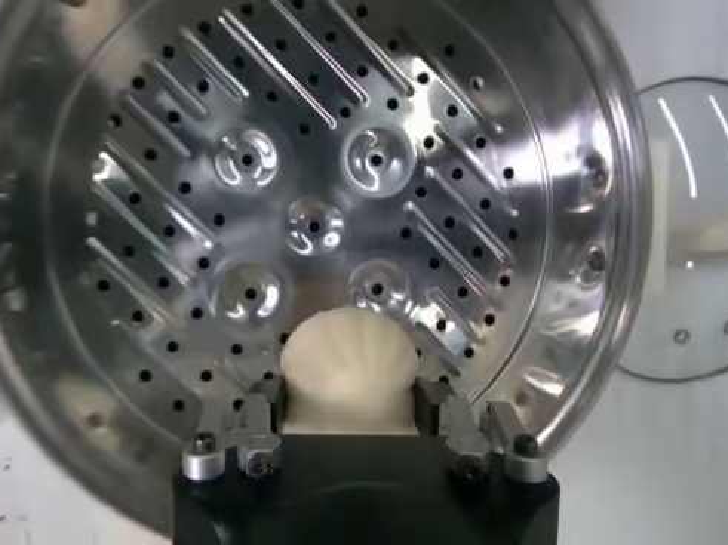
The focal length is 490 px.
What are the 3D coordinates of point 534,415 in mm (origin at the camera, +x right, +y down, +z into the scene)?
(83, 70, 243)

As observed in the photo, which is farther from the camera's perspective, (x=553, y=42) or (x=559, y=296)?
(x=559, y=296)

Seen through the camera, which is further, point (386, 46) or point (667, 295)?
point (667, 295)

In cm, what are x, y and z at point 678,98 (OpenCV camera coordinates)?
(29.8, -16.6, 48.4)

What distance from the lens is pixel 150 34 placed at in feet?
0.797

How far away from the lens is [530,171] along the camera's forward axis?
0.951 feet

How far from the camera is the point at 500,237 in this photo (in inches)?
11.74

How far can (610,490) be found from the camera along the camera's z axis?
50.2 centimetres

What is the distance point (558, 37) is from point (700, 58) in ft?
1.172

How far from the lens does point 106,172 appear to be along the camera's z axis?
24.7cm

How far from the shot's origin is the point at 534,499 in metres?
0.142

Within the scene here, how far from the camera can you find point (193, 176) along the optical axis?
0.257 metres

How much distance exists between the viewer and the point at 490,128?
29.2 cm

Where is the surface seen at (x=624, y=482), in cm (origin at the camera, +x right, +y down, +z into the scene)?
(26.1, 21.1, 50.5)

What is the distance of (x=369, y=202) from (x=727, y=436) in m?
0.488

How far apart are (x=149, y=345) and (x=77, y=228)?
2.86 inches

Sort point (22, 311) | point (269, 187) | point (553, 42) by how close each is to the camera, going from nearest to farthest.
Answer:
point (22, 311) < point (553, 42) < point (269, 187)

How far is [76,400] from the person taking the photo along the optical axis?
213mm

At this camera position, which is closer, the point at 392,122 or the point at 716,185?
the point at 392,122

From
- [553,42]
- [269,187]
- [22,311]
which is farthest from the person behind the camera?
[269,187]

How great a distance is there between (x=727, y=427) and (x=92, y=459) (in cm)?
59.1

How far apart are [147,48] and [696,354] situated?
552 millimetres
